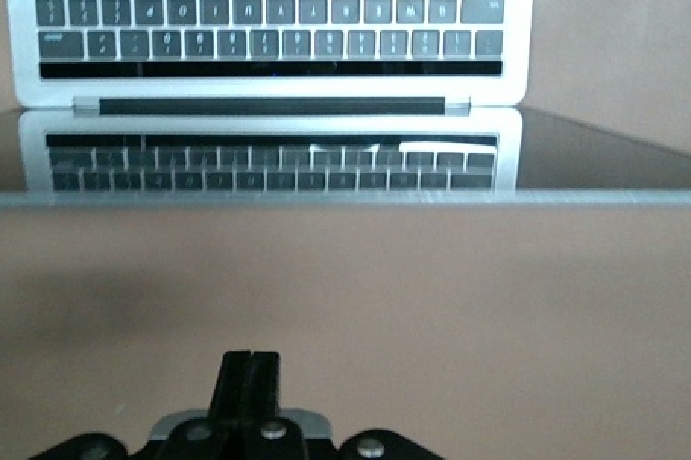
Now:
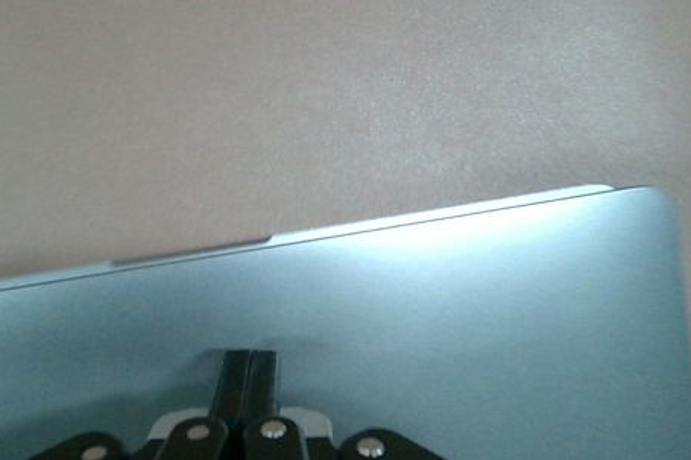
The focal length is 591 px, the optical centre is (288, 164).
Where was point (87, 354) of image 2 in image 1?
out of view
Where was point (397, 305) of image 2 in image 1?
out of view
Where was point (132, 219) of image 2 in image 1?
out of view
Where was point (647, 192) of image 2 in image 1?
out of view
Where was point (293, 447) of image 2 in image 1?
on the gripper
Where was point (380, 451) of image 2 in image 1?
on the gripper
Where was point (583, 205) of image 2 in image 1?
out of view
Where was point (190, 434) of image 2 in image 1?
on the gripper
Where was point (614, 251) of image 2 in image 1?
out of view
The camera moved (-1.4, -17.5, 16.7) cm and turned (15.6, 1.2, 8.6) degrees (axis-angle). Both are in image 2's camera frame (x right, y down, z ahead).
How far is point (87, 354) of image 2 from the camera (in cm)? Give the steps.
Same point in image 1: out of view, so can't triangulate
Estimated depth ≈ 18.8 cm
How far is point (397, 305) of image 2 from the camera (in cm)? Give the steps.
Same point in image 1: out of view, so can't triangulate
Estimated depth ≈ 19.7 cm
